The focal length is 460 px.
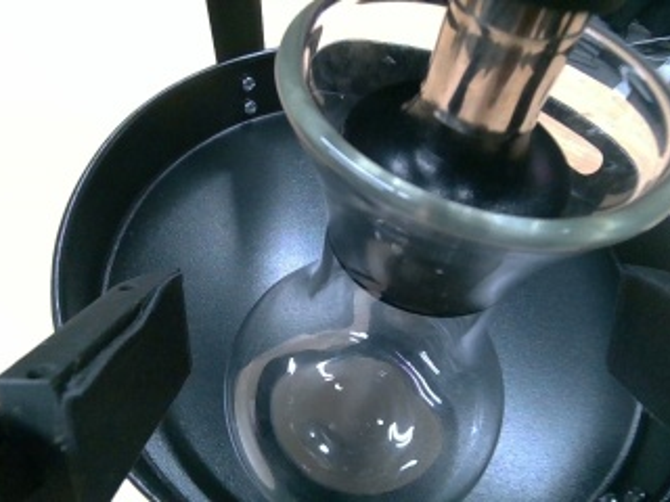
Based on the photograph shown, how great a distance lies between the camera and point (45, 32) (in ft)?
0.983

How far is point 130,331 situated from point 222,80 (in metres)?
0.192

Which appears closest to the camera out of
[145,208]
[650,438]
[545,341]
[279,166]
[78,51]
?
[650,438]

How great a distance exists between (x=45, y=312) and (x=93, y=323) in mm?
146

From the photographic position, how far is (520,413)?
17.6 cm

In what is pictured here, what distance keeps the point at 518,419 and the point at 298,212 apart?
0.135m

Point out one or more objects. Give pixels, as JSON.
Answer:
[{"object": "clear hourglass-shaped glass carafe", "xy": [363, 417]}]

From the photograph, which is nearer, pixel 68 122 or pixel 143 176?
pixel 143 176

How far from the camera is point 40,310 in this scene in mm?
189

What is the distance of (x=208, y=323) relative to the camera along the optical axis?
0.189 metres

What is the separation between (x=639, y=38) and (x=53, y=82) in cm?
190.7

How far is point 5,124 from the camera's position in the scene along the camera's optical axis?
0.814ft

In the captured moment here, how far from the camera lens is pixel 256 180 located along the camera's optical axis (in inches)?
9.31

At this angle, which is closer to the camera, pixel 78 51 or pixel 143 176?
pixel 143 176

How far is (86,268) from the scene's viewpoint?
0.176 metres

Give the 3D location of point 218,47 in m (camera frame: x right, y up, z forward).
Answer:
(-0.056, 0.099, 0.223)

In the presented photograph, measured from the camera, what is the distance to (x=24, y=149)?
0.786ft

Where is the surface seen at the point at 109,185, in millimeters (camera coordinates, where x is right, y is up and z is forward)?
(-92, 27, 191)
